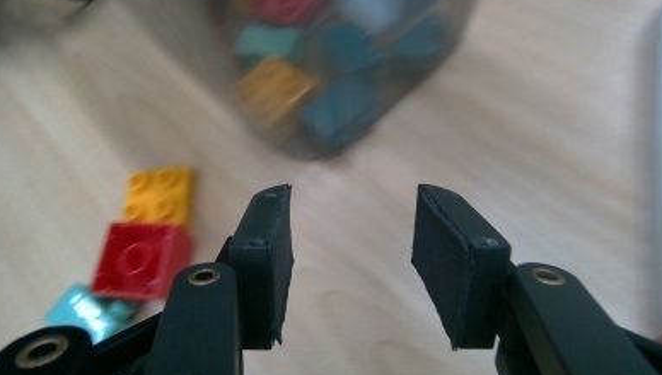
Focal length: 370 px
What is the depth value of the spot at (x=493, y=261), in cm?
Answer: Close to 6.9cm.
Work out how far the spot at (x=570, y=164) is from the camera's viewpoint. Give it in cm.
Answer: 16.6cm from the camera.
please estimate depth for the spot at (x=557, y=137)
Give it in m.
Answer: The camera is 0.172m from the spot at (x=557, y=137).
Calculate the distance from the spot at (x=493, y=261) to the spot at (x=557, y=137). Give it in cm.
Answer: Looks like 13.2cm.
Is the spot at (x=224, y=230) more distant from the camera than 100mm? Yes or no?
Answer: Yes.
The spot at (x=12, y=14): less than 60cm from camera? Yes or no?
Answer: Yes.
